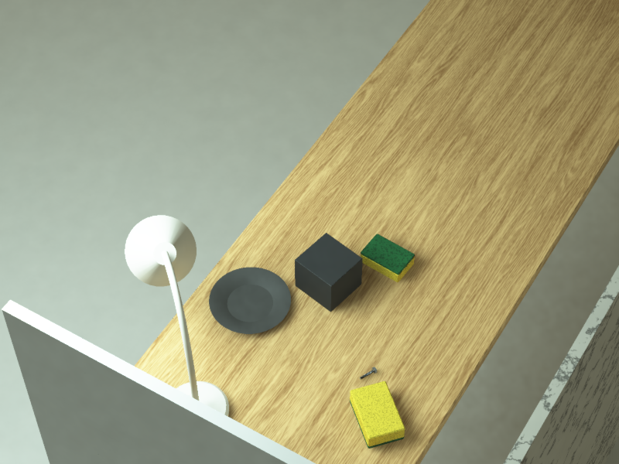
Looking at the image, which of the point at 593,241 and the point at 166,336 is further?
the point at 593,241

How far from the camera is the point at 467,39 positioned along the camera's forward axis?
10.058ft

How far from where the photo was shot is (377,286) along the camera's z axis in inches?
104.07

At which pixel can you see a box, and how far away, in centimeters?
(328, 271), 256.1 centimeters

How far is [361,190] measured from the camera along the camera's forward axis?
9.164 ft

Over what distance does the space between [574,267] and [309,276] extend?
4.503 feet

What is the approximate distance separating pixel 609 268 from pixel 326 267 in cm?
141.5

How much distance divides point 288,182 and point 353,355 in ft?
1.446

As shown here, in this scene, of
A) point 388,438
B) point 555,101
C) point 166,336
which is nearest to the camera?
point 388,438

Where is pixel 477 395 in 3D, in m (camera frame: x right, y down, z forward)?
(0.429, 0.417, 3.493)

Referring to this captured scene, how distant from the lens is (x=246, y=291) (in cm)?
263.2

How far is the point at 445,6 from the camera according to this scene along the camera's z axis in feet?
10.281

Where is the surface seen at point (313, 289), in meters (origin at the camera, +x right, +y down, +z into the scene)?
(0.008, 0.109, 2.598)

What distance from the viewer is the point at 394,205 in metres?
2.769

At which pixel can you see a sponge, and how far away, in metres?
(387,257), 2.647 metres

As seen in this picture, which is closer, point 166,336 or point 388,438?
point 388,438

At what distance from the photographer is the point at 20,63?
424.1 cm

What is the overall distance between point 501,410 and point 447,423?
0.143 m

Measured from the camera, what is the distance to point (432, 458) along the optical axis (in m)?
3.382
